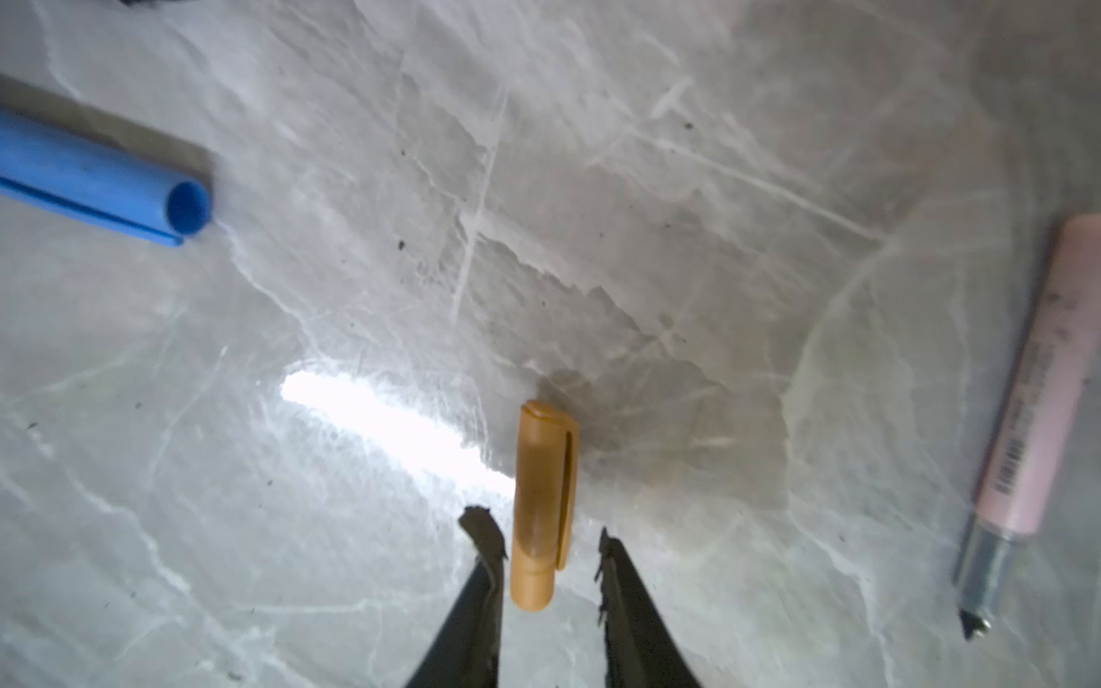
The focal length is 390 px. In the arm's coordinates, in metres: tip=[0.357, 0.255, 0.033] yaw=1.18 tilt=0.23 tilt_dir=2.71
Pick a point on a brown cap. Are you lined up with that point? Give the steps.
Brown cap: at (545, 488)
Spot straight below the gripper: (545, 531)
Gap right in the image ~ 0.000 m
Gap up in the image ~ 0.012 m
Image right, in the arm's axes = (cos(yaw), sin(yaw)) = (cos(1.18), sin(1.18)) = (0.381, 0.925)
Image up, in the arm's axes = (-sin(yaw), cos(yaw)) = (-0.925, 0.381)
Move = gap right * image right + gap up * image up = 0.000 * (0.381, 0.925) + 0.012 * (-0.925, 0.381) = (-0.011, 0.005) m
New position = tip + move = (0.357, 0.255) + (-0.011, 0.005) = (0.346, 0.260) m
Distance to move = sqrt((-0.011)**2 + 0.005**2) = 0.012 m
Lined up (within 0.02 m)? 0.012 < 0.02, so yes
